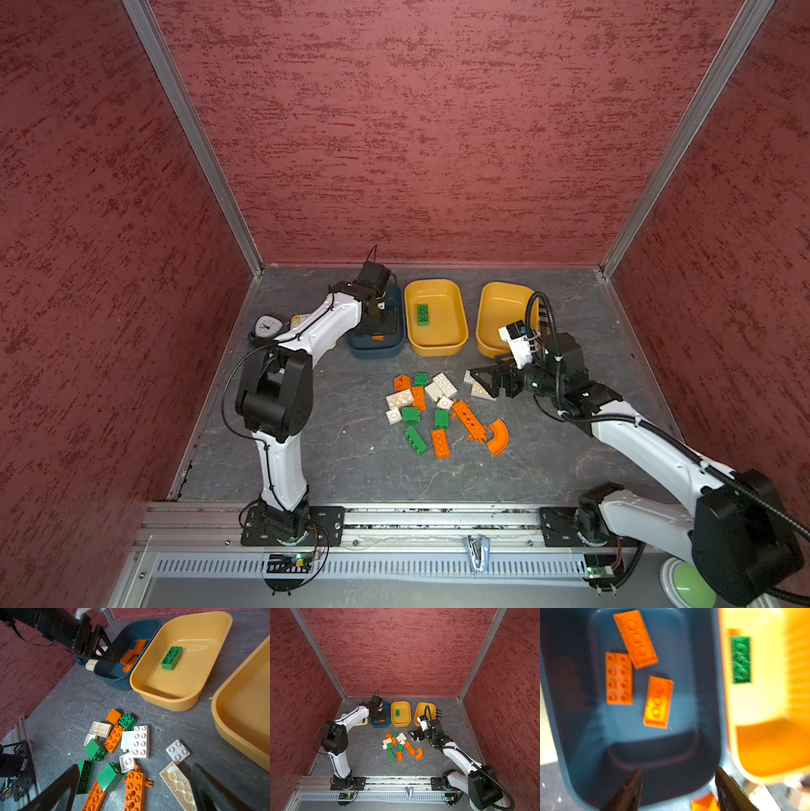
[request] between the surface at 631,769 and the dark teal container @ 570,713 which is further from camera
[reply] the surface at 631,769
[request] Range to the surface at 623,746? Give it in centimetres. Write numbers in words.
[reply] seventeen centimetres
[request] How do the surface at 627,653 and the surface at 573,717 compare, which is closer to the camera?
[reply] the surface at 573,717
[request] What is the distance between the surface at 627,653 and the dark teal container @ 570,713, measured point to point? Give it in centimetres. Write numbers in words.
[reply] ten centimetres
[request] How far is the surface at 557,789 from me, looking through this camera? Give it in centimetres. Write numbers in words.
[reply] seventeen centimetres
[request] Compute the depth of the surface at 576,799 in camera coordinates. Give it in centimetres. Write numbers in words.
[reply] eleven centimetres
